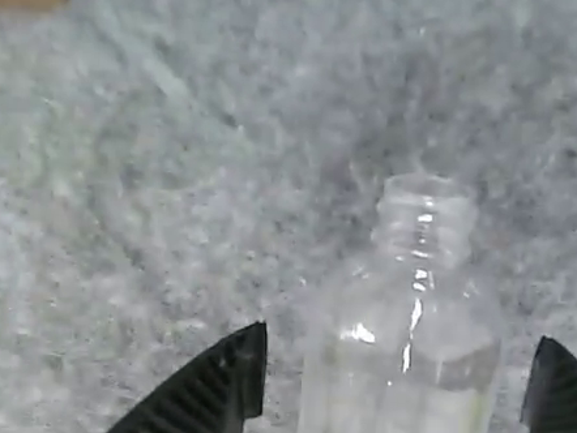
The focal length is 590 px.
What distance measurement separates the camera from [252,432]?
0.499ft

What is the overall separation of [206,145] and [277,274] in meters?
0.034

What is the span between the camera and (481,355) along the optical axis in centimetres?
13.8

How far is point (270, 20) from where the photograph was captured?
0.427ft

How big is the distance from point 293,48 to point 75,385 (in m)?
0.098

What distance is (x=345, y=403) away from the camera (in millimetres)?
140

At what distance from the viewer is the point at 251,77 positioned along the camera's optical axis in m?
0.133

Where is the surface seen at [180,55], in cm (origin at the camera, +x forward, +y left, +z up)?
(13.3, 2.3, 3.5)

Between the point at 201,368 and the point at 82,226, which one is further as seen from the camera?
the point at 82,226

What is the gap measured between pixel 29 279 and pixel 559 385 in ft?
0.396

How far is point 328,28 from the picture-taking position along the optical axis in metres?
0.130

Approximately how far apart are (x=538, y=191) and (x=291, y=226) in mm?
57

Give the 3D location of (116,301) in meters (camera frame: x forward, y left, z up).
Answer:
(0.144, 0.041, -0.021)

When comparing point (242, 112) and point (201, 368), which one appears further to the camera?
point (242, 112)

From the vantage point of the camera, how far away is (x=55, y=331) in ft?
0.484

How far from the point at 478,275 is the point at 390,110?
0.044 m

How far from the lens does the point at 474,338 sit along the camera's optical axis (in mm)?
137

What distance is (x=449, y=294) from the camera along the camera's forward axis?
0.135 meters

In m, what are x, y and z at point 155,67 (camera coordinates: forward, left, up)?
(0.134, 0.029, 0.033)

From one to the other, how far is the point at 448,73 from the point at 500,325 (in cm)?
6.1
